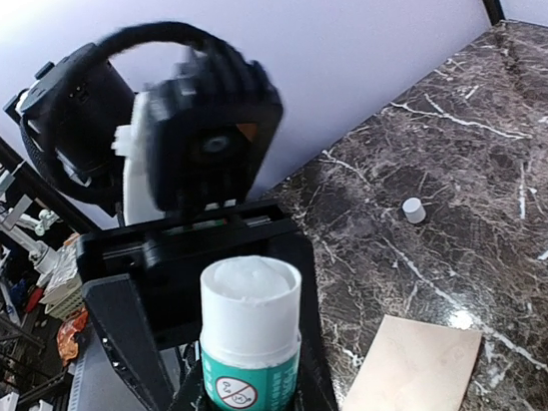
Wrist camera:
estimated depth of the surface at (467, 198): 14.6 inches
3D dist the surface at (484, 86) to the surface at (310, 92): 12.5 inches
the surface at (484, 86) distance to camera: 18.6 inches
